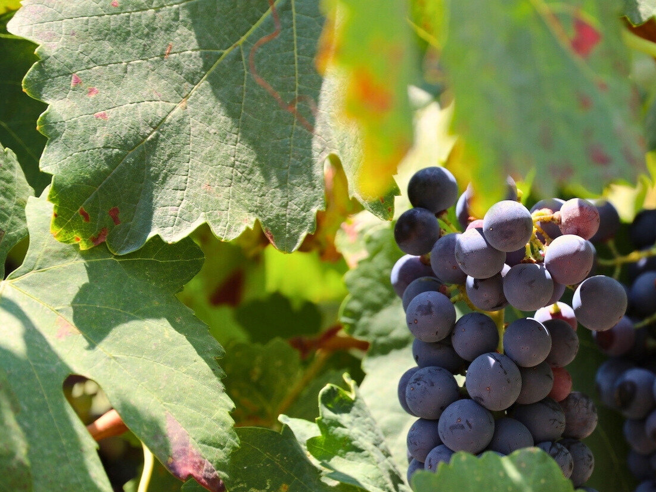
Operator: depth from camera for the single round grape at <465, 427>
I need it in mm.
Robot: Depth: 269 mm.
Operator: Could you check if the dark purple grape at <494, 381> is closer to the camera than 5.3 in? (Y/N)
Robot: N.
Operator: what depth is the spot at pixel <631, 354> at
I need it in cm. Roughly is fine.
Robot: The depth is 34 cm.
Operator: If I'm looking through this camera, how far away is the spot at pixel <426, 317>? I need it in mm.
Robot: I'd estimate 277 mm.
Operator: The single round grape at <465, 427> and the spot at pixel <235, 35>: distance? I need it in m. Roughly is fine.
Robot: My estimate is 0.12 m.
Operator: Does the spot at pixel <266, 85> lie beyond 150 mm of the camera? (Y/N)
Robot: Y.
